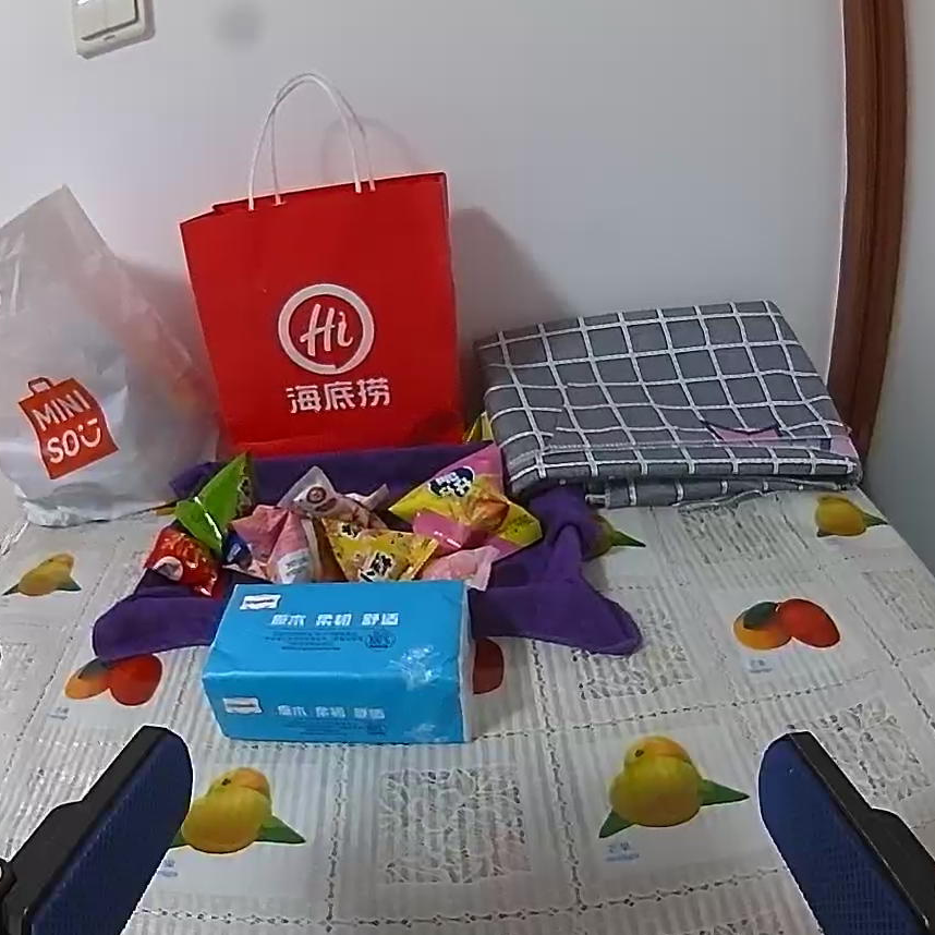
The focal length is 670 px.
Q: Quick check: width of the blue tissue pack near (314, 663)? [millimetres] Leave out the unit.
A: 99
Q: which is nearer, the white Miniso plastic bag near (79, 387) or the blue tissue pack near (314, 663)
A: blue tissue pack
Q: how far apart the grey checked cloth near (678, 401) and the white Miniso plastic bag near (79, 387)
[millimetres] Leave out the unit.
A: 567
